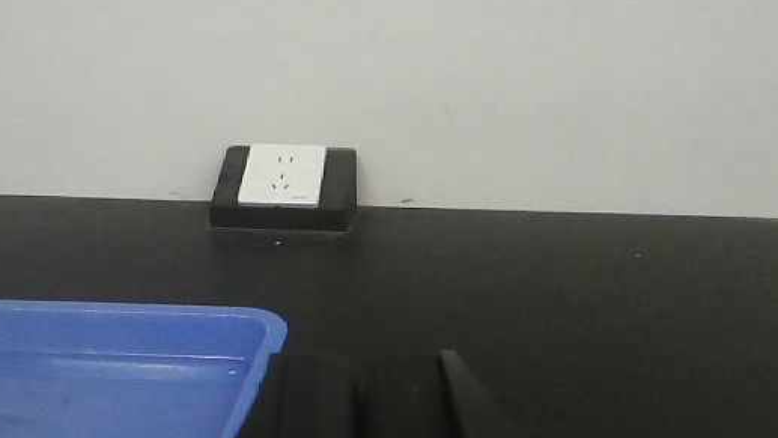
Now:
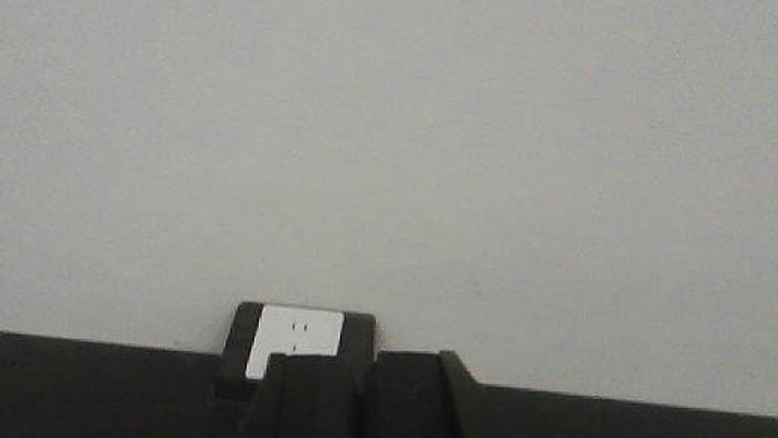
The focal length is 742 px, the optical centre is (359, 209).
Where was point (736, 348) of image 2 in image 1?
[691, 150]
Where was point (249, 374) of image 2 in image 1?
[241, 199]
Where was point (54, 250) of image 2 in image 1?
[50, 107]
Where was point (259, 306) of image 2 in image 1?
[247, 147]
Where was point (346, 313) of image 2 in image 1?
[329, 148]
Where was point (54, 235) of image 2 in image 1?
[49, 92]
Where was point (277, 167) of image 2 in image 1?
[256, 8]
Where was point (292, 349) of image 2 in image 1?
[280, 181]
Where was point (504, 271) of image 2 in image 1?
[474, 94]
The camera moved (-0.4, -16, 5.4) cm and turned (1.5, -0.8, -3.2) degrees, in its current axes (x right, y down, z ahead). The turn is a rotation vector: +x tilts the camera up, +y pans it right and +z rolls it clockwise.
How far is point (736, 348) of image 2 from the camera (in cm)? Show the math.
Same point in image 1: (691, 150)
Lens distortion: small
With the camera's turn undone = (691, 150) rotated by (-1.5, 0.8, 3.2) degrees = (705, 188)
Disparity in y = 188 - 348 = -160 px
Pixels from centre = 188 - 209 = -21 px
Depth = (focal length * move down - pixels from centre * move ahead) / disparity = (742 * (-16) - (-21) * 5.4) / (-160) = (-11872 - (-113.4)) / (-160) = -11758.6 / (-160) = 73.5 cm
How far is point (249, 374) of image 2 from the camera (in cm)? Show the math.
Same point in image 1: (241, 199)
Lens distortion: small
With the camera's turn undone = (241, 199) rotated by (-1.5, 0.8, 3.2) degrees = (252, 212)
Disparity in y = 212 - 374 = -162 px
Pixels from centre = 212 - 209 = 3 px
Depth = (focal length * move down - pixels from centre * move ahead) / disparity = (742 * (-16) - 3 * 5.4) / (-162) = (-11872 - 16.2) / (-162) = -11888.2 / (-162) = 73.4 cm
